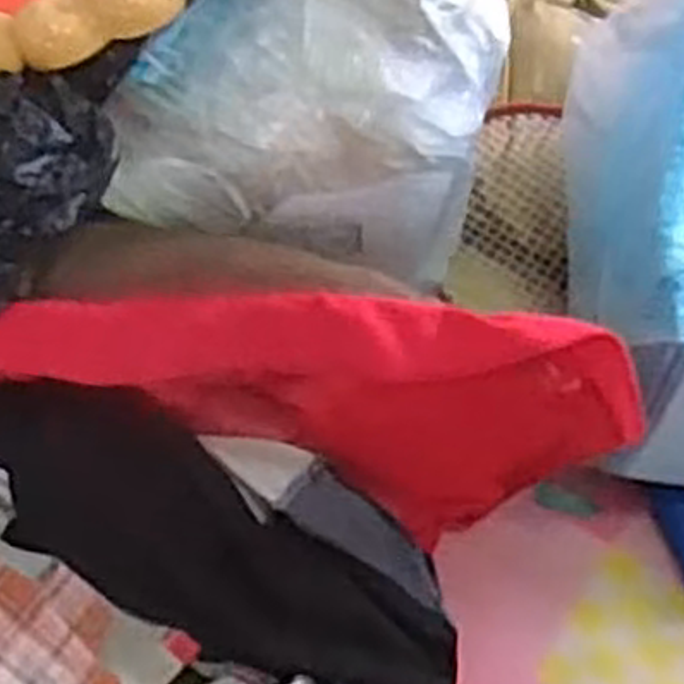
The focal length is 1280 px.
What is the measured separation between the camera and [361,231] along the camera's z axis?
800 mm

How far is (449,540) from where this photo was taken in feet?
2.707

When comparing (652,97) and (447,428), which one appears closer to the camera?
(447,428)

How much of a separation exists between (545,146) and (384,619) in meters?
0.418

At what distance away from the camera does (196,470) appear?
74.3cm

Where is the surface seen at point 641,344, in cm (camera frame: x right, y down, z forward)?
(17.1, 0.1, 74.2)

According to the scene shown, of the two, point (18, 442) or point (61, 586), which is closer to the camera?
point (61, 586)

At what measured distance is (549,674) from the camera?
76.7cm

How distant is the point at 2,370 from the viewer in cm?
70.4

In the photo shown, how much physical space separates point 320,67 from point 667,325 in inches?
9.63

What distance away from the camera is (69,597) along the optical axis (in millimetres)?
675

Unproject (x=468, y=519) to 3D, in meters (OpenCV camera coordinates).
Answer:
(0.082, 0.116, 0.838)

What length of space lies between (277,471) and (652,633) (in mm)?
253

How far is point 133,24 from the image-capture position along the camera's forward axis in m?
0.748

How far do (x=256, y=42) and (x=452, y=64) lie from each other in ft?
0.386

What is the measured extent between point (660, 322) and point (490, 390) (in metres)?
0.109

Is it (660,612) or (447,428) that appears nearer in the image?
(447,428)

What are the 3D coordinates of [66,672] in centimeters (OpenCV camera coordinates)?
(-13.8, 16.6, 63.5)

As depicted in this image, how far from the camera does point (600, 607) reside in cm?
79.7

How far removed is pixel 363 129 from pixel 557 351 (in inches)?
6.73

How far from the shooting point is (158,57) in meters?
0.754
